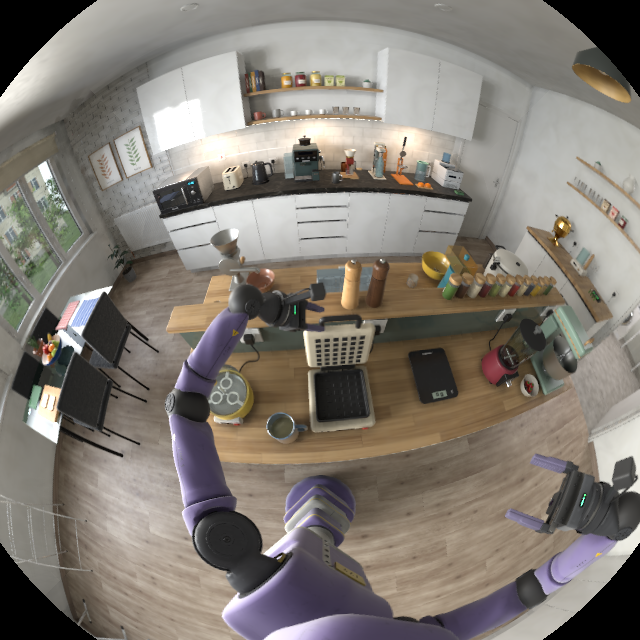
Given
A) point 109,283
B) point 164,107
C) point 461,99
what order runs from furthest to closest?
point 109,283
point 461,99
point 164,107

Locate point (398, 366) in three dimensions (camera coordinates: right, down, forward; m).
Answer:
(0.301, 0.178, 0.856)

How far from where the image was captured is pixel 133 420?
1.500 meters

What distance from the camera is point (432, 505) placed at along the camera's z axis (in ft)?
3.741

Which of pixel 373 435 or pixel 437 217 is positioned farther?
pixel 437 217

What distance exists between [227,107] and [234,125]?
198mm

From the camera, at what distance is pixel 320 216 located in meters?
2.126

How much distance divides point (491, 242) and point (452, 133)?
198.4cm

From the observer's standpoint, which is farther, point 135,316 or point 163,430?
point 135,316

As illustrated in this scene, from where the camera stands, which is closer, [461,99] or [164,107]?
[164,107]

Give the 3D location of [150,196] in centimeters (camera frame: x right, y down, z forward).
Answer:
(-211.3, -154.0, 210.6)

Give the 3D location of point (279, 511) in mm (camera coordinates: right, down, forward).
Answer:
(-269, 1273, 1183)

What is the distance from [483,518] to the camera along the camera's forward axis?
0.988 metres

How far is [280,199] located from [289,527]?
231.4 centimetres

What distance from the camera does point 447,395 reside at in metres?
0.753

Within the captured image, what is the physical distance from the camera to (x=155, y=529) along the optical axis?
0.959 m

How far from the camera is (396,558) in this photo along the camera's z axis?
0.924m

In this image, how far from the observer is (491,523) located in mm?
942

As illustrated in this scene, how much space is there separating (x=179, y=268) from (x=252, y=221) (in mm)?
1357

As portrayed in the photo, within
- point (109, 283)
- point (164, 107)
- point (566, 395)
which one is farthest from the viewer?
point (109, 283)

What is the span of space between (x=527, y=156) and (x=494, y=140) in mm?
523

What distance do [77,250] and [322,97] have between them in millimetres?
3393

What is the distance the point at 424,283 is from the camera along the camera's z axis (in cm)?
112.0
